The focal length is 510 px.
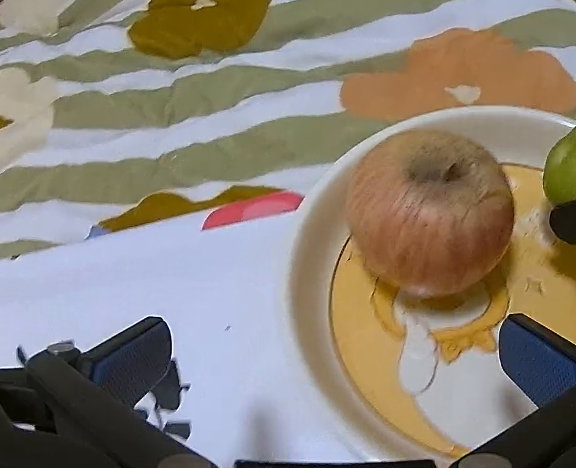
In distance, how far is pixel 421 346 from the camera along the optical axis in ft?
0.71

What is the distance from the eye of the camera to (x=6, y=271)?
315 mm

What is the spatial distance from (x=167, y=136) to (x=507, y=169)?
0.49 m

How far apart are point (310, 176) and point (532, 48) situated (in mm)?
337

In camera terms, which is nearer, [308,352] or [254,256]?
[308,352]

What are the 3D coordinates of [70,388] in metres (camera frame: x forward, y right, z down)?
(0.087, -0.041, 0.029)

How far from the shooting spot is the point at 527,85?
543mm

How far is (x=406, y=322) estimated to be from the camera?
226mm

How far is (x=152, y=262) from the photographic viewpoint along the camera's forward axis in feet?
0.95

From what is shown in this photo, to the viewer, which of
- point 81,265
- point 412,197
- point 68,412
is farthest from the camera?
point 81,265

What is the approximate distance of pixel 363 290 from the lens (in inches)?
9.46

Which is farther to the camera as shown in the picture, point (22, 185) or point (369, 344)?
point (22, 185)

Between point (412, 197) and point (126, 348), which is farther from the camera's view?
point (412, 197)

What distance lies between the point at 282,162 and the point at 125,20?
49.6 centimetres

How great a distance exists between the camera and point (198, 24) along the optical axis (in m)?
0.76

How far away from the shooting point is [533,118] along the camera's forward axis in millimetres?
245

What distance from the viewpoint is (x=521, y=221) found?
0.24 m

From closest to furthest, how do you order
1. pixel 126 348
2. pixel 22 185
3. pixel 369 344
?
pixel 126 348, pixel 369 344, pixel 22 185

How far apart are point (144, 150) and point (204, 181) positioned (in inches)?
4.65

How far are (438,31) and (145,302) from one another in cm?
55.3

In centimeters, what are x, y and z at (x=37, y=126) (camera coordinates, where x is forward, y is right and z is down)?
(69.7, -38.4, -15.7)

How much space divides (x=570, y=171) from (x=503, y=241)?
43mm

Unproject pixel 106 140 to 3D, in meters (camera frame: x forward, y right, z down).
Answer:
(0.672, -0.255, -0.126)
